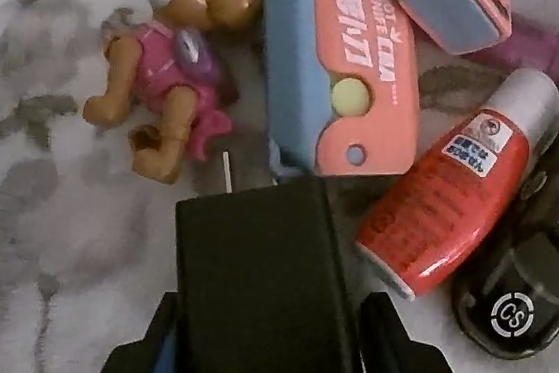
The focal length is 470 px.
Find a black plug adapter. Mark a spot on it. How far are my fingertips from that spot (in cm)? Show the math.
Where the fingertips would meet: at (274, 309), depth ≈ 12.9 cm
Black plug adapter: at (269, 323), depth ≈ 9.8 cm
Ahead = object depth − fingertip depth = 9.8 − 12.9 = -3.1 cm
Right of the fingertips ≈ -0.1 cm
Down from the fingertips ≈ -0.6 cm
Total distance = √(ahead² + right² + down²) = √((-3.1)² + (-0.1)² + (-0.6)²) = 3.2 cm
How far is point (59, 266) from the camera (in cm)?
13.8
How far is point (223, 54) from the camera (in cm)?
14.6
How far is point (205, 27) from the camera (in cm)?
12.7
